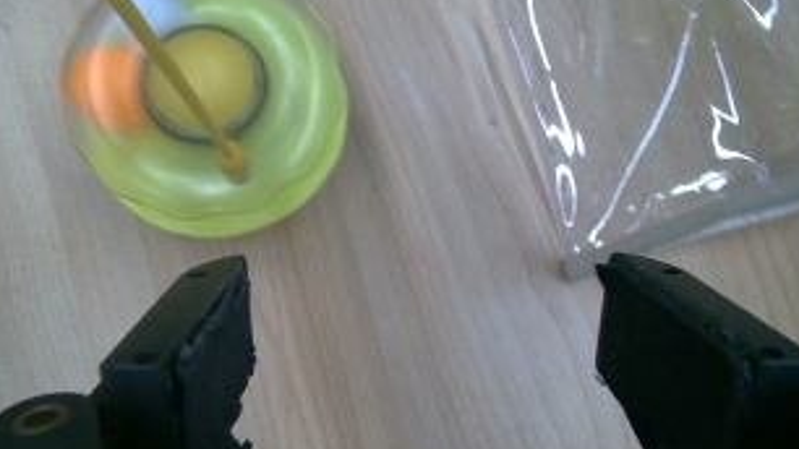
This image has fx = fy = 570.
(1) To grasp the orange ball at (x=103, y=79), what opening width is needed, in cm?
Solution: Roughly 2.1 cm
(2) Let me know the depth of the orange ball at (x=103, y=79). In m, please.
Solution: Roughly 0.170 m
